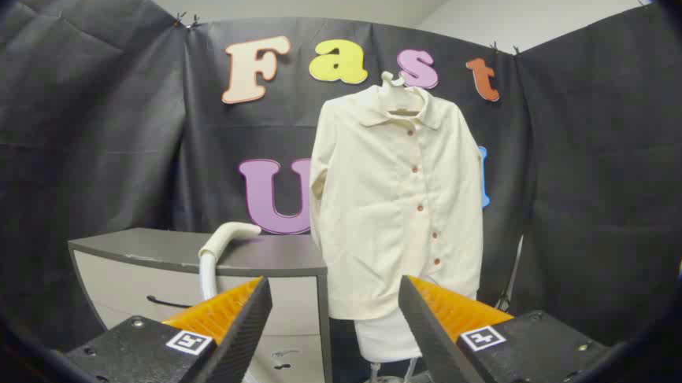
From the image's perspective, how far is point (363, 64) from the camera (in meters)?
0.92

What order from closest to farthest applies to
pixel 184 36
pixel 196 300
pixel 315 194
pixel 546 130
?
pixel 196 300
pixel 315 194
pixel 184 36
pixel 546 130

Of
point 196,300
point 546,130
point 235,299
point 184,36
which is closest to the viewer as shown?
point 235,299

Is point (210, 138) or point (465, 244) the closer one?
point (465, 244)

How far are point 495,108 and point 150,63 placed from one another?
4.916ft

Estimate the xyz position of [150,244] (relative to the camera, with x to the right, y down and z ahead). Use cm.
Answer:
(-39.8, 13.7, 42.6)

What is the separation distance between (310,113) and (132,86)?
0.67 metres

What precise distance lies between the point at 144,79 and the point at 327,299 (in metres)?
0.94

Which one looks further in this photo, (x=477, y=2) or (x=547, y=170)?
(x=477, y=2)

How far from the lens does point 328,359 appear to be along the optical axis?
417mm

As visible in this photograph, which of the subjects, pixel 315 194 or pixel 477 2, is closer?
pixel 315 194

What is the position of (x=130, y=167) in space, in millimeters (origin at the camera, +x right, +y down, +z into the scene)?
(-641, -66, 590)

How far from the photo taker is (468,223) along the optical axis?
59.2 centimetres

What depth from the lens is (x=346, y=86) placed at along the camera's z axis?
0.91m

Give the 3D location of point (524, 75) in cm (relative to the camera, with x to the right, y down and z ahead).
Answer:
(97.2, -67.1, 96.9)

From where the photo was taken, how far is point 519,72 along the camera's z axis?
3.259 feet

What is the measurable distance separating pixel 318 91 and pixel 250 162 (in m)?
0.39

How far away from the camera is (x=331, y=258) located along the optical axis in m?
0.54

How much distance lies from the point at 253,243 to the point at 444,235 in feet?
1.46

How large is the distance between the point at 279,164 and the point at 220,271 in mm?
588

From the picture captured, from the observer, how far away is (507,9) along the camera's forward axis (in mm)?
895

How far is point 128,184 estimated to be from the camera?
0.58 meters

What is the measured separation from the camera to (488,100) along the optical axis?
40.10 inches
